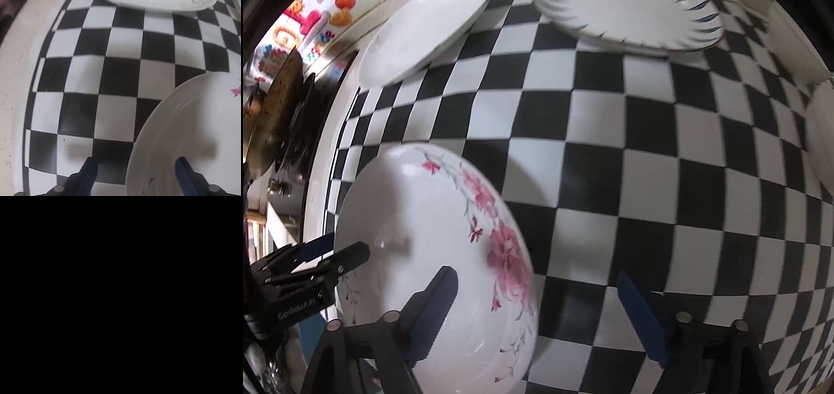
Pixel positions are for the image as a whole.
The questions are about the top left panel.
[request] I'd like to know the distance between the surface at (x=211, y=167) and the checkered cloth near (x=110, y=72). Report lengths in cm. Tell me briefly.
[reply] ~14.8 centimetres
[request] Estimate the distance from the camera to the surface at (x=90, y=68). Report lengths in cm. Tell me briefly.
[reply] About 15.4 centimetres from the camera.
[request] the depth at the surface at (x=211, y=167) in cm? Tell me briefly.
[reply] Maybe 12.3 centimetres.
